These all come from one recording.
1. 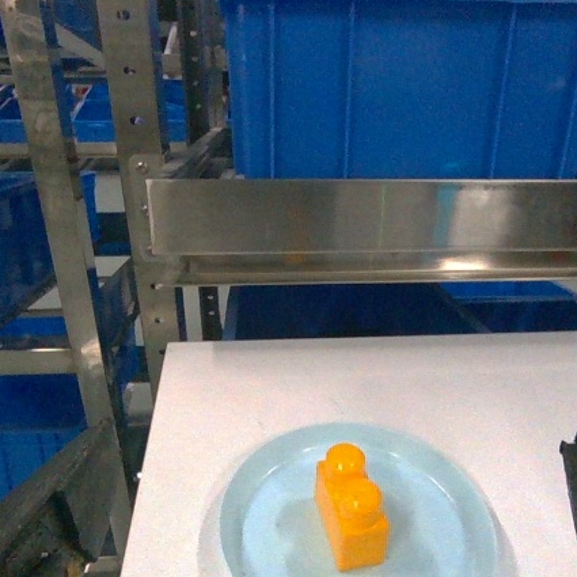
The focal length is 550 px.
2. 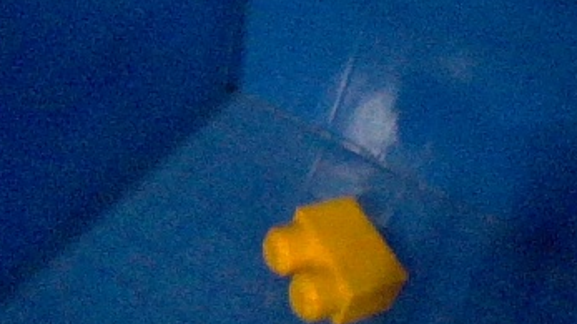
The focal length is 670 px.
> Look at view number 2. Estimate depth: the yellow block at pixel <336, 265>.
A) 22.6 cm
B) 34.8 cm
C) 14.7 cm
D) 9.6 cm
B) 34.8 cm
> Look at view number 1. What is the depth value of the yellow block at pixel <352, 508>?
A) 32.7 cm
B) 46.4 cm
A) 32.7 cm
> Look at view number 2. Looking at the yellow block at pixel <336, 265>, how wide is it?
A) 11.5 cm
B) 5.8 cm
B) 5.8 cm
